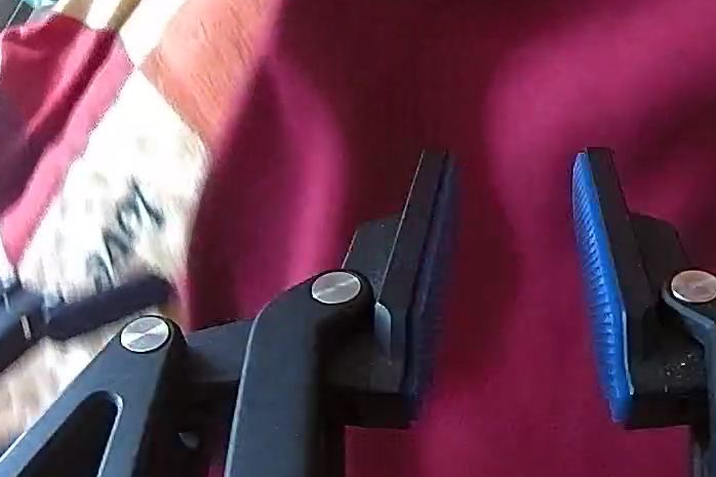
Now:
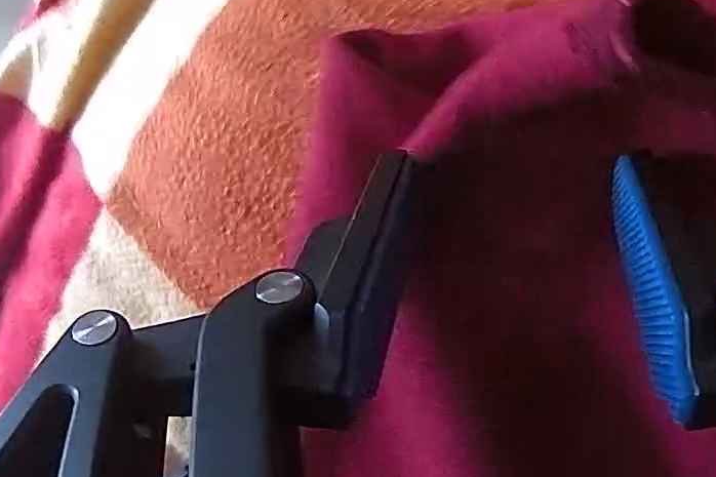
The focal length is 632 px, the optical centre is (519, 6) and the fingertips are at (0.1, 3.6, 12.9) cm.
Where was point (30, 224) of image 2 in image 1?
[73, 102]
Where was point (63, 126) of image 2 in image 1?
[114, 27]
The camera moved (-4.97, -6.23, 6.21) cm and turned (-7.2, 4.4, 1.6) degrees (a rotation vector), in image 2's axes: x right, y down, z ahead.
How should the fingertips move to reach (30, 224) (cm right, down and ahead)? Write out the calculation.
Match in image 1: (73, 102)
Lens distortion: too large to triangulate
Estimated depth ≈ 18.5 cm
Right of the camera ≈ -19.6 cm
Down from the camera ≈ 8.7 cm
From the fingertips = (right, down, depth) − fingertips = (-19.6, 8.7, 18.5) − (0.1, 3.6, 12.9) = (-19.7, 5.1, 5.6) cm
Between the fingers? no
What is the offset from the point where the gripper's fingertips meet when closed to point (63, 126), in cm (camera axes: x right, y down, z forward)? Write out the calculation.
Match in image 1: (114, 27)
Lens distortion: too large to triangulate
Estimated depth ≈ 19.6 cm
Right of the camera ≈ -17.8 cm
Down from the camera ≈ 4.7 cm
From the fingertips = (right, down, depth) − fingertips = (-17.8, 4.7, 19.6) − (0.1, 3.6, 12.9) = (-17.9, 1.1, 6.7) cm
Between the fingers? no
